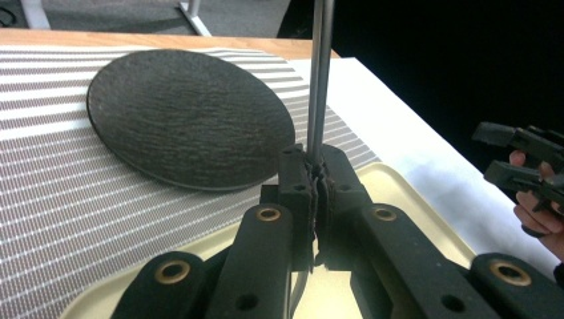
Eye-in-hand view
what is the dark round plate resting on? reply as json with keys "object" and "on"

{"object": "dark round plate", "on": "striped mat"}

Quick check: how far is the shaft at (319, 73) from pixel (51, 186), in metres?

about 0.230 m

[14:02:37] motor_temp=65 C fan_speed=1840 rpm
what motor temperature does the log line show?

the log shows a motor temperature of 65 c.

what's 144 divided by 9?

16

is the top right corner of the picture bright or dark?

very dark, nearly black

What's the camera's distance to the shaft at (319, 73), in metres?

about 0.091 m

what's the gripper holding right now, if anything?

it's holding a thin, shiny metal utensil upright between its jaws.

